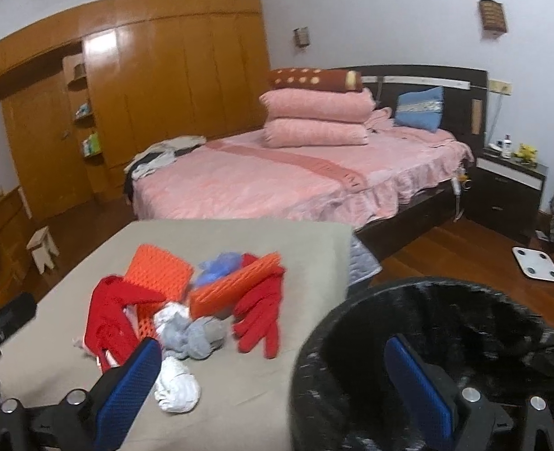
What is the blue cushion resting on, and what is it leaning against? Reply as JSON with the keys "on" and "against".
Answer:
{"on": "bed", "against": "headboard"}
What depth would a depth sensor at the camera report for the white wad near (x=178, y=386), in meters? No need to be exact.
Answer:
0.2 m
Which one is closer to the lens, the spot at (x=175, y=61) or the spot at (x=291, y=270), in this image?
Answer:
The spot at (x=291, y=270)
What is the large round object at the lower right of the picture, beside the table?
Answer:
It is an open container lined with a black plastic bag.
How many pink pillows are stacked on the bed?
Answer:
Two pillows
